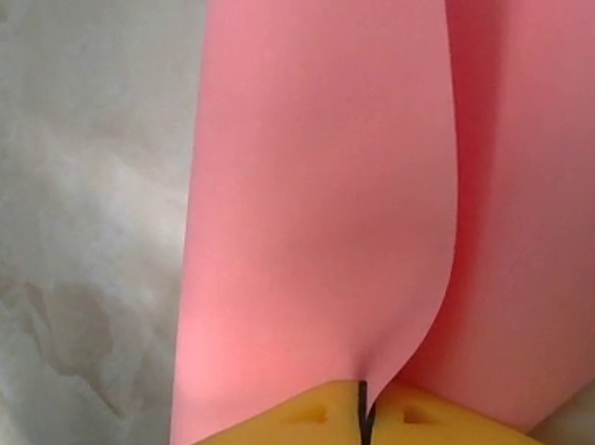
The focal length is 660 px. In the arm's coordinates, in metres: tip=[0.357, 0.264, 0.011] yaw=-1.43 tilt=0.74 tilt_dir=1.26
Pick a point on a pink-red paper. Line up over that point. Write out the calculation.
Pink-red paper: pixel (477, 155)
Where the gripper would land: (382, 408)
Offset right in the picture ≈ 0.019 m
Offset up in the picture ≈ 0.040 m
Picture right, in the arm's axes = (cos(yaw), sin(yaw)) = (cos(-1.43), sin(-1.43)) = (0.140, -0.990)
Picture up, in the arm's axes = (-sin(yaw), cos(yaw)) = (0.990, 0.140)
Move = offset right · picture right + offset up · picture up = 0.019 · (0.140, -0.990) + 0.040 · (0.990, 0.140) = (0.042, -0.013) m
New position = tip + move = (0.357, 0.264) + (0.042, -0.013) = (0.399, 0.251) m
Length of the move = √(0.042² + (-0.013)²) = 0.044 m
Lined up already (within 0.02 m)? 0.044 ≥ 0.02, so no
